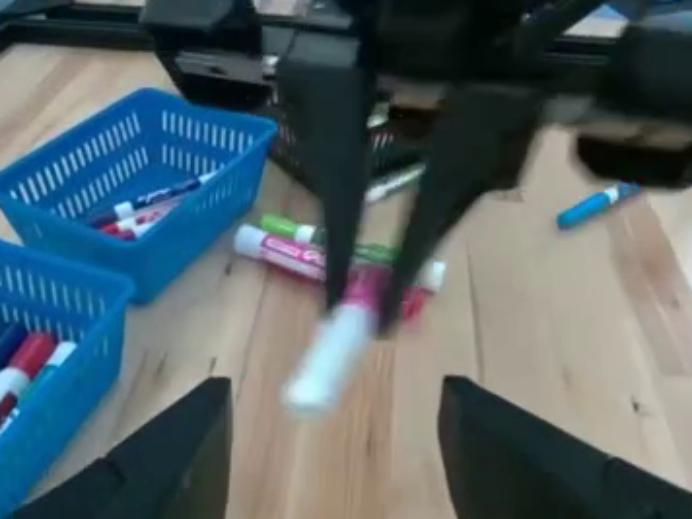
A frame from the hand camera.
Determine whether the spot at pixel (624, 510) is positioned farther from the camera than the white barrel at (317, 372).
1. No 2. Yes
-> 1
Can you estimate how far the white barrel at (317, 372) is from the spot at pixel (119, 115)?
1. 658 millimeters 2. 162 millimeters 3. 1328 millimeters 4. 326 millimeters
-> 4
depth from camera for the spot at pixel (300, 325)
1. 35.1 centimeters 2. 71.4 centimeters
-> 1
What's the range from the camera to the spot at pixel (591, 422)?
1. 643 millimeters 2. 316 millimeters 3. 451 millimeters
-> 2
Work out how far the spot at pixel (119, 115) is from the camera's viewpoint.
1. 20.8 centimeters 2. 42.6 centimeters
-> 2
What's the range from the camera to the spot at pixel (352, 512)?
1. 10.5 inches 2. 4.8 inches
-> 1
